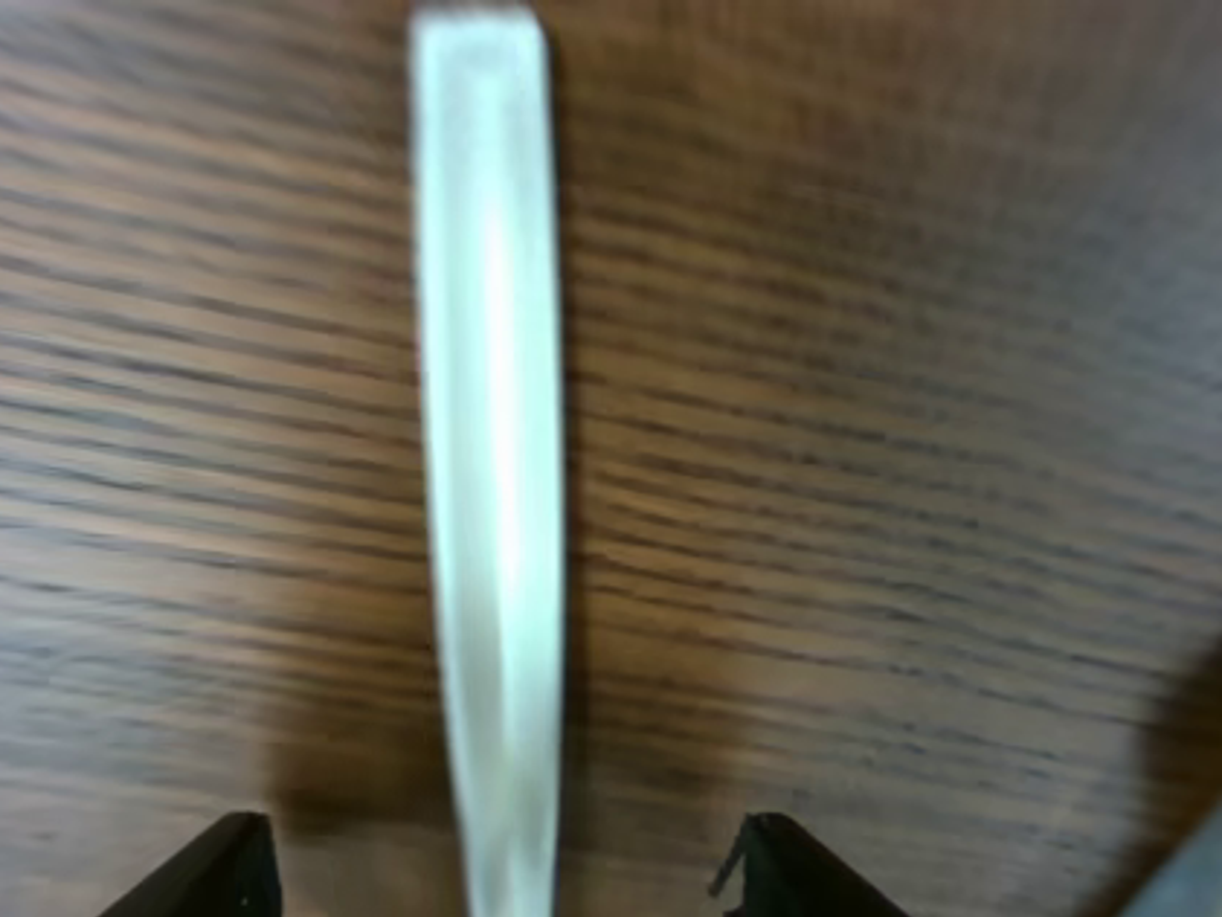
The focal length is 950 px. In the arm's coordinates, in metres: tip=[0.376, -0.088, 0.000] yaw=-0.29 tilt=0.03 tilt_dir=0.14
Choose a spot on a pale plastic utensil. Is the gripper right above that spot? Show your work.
Pale plastic utensil: pixel (477, 47)
Where the gripper would land: (505, 824)
Offset right in the picture ≈ -0.002 m
Offset up in the picture ≈ 0.073 m
Picture right, in the arm's axes = (cos(yaw), sin(yaw)) = (cos(-0.29), sin(-0.29)) = (0.958, -0.286)
Picture up, in the arm's axes = (-sin(yaw), cos(yaw)) = (0.286, 0.958)
Move = offset right · picture right + offset up · picture up = -0.002 · (0.958, -0.286) + 0.073 · (0.286, 0.958) = (0.019, 0.071) m
Target = tip + move = (0.376, -0.088) + (0.019, 0.071) = (0.395, -0.017) m
Distance to move = √(0.019² + 0.071²) = 0.073 m
Lined up (within 0.02 m)? 0.073 ≥ 0.02, so no
